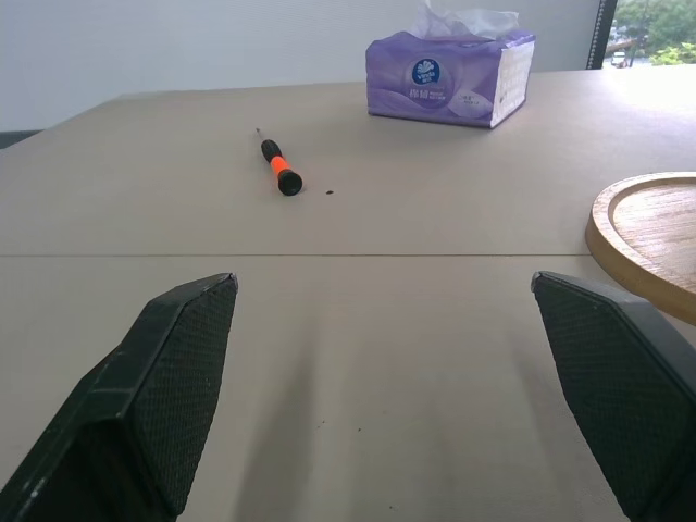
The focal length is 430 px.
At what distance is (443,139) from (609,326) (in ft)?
0.99

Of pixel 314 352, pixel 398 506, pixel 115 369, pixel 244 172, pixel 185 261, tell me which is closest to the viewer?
pixel 115 369

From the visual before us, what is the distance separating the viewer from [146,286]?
0.19m

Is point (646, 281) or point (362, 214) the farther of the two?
point (362, 214)

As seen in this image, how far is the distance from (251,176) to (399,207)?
117 millimetres

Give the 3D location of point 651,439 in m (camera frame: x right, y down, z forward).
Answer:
(0.045, 0.026, 0.063)

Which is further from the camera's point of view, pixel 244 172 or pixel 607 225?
pixel 244 172

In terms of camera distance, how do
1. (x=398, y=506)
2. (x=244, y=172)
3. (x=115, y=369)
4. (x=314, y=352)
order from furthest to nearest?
(x=244, y=172) → (x=314, y=352) → (x=398, y=506) → (x=115, y=369)

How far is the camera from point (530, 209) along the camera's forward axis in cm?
22.9

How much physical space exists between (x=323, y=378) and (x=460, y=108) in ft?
1.01

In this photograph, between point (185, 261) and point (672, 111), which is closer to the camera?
point (185, 261)

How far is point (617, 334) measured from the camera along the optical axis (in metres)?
0.07

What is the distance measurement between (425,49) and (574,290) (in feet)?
1.13

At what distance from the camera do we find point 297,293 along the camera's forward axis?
0.18 m

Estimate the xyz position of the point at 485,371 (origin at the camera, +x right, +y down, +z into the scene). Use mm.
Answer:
(44, 35, 138)

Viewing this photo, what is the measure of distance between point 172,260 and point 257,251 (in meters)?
0.04

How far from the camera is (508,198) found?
243 millimetres

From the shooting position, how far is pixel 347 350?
0.498ft

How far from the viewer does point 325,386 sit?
0.458ft

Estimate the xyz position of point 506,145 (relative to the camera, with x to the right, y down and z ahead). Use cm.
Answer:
(12.1, -9.0, 32.8)

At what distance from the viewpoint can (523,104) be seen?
416 millimetres

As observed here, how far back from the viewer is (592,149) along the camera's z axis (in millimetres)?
302

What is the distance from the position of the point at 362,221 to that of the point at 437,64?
8.37 inches
